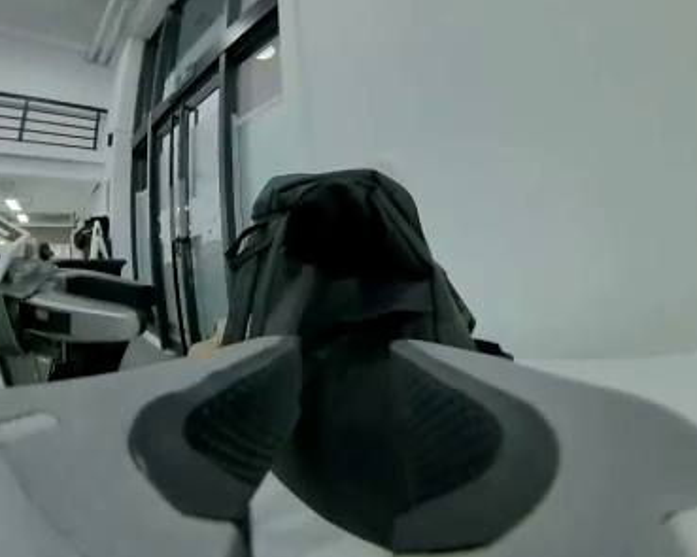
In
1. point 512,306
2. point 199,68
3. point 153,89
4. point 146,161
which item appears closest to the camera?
point 512,306

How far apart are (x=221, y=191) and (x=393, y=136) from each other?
1.45 meters

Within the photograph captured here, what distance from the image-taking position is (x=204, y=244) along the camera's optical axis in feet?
7.10

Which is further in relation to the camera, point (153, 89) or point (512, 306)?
point (153, 89)

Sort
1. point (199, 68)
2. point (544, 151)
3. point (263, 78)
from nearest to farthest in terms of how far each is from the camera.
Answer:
point (544, 151) < point (263, 78) < point (199, 68)

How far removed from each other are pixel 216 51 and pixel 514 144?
7.559ft

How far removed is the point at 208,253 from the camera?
2151 millimetres

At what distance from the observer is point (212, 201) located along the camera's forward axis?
2.02 m

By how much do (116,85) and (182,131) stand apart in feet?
9.01

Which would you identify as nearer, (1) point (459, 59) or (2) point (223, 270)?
(1) point (459, 59)

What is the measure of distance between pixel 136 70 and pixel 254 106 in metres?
3.37

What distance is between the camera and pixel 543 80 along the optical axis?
50.1 cm

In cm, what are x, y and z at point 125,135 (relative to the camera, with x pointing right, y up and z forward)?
(-318.5, 184.8, 300.0)

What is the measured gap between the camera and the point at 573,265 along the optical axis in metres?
0.57

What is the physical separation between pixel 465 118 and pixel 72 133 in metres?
5.70

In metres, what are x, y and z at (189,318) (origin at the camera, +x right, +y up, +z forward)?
(-1.403, -0.407, 2.405)

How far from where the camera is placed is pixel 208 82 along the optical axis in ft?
6.09

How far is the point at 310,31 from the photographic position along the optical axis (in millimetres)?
856

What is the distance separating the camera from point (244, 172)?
69.50 inches

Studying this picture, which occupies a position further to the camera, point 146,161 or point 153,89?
point 146,161

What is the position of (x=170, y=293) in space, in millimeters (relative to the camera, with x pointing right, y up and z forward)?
(-1880, -238, 2797)

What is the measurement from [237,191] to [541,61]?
1.83m

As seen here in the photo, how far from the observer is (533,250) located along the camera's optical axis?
0.62 metres
